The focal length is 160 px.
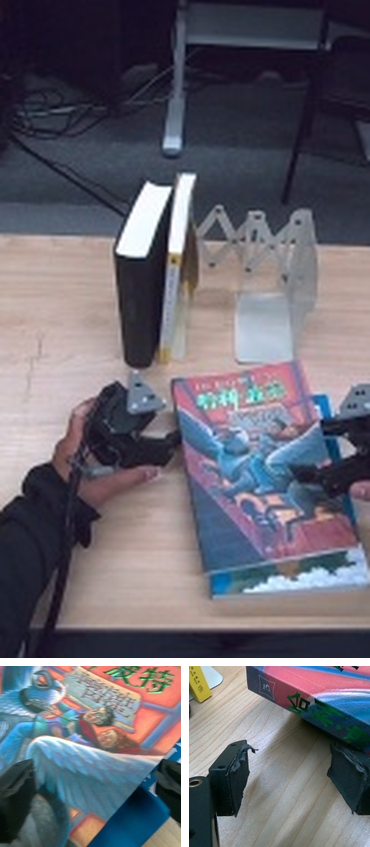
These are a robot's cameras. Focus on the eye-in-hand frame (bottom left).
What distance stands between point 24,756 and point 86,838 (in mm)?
65

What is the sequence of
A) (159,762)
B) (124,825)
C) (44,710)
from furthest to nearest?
(44,710) > (124,825) > (159,762)

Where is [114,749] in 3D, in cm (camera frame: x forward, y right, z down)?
(10.3, 1.5, -0.4)

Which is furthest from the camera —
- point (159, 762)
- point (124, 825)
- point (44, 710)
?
point (44, 710)

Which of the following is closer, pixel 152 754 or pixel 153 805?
pixel 152 754

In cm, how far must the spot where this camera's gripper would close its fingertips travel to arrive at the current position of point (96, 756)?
1.2

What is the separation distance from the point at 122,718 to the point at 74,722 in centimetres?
3.4

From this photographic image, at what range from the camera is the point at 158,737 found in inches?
3.99

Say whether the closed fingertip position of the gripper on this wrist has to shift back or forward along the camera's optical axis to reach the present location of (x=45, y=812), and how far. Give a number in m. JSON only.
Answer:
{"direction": "back", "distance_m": 0.022}

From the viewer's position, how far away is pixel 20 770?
0.247 ft

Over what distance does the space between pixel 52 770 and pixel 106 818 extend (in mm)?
43

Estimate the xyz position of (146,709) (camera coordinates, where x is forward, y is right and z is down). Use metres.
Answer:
(0.112, 0.038, -0.032)

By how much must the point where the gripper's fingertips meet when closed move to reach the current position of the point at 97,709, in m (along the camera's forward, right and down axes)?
(0.006, 0.002, -0.041)

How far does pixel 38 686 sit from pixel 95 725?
0.067 meters

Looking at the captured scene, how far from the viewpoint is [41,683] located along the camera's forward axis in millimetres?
140

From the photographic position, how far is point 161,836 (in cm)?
13.1

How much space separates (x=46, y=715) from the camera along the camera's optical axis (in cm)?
12.3

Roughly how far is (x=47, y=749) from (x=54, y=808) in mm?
40

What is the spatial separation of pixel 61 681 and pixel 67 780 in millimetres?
89

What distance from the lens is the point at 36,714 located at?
12.4 cm

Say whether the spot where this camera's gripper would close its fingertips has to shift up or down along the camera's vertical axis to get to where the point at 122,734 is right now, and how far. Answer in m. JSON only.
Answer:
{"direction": "up", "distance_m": 0.021}

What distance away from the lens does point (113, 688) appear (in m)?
0.125

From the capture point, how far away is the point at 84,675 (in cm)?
13.7

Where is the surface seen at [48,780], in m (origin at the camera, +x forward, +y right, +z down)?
(0.100, -0.026, 0.015)

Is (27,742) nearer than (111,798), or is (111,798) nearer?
(111,798)

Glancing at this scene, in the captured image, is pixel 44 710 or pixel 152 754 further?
pixel 44 710

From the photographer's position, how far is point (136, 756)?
0.099 m
